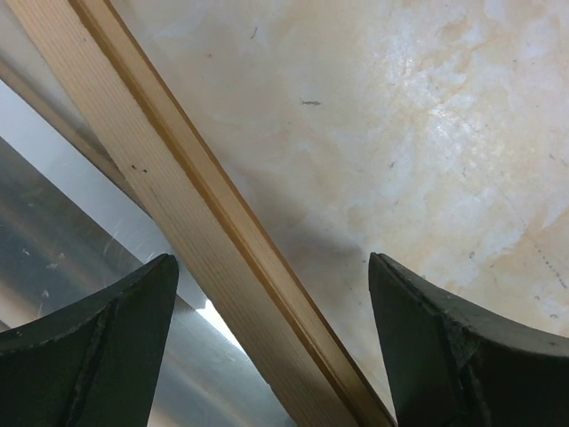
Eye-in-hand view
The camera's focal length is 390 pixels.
Operator: camera to point column 503, row 211 distance pls
[centimeters]
Robot: 15.6 cm
Operator: quick check: point column 105, row 178 or point column 347, row 396 closer to cam?
Robot: point column 347, row 396
Operator: Could you estimate how far point column 507, row 149 is from the camera in centimeters?
Robot: 15.1 cm
Operator: How far away from the viewer does point column 386, row 404 sit in centimeters?
Robot: 17.2 cm
Operator: camera to point column 338, row 102 distance pls
[centimeters]
Robot: 14.6 cm
Operator: Roughly how far is point column 507, row 149 from point column 386, row 404 in the actual scene in centimeters?
Robot: 12.0 cm
Operator: Give me the depth of point column 410, row 105. [centimeters]
Robot: 14.7 cm
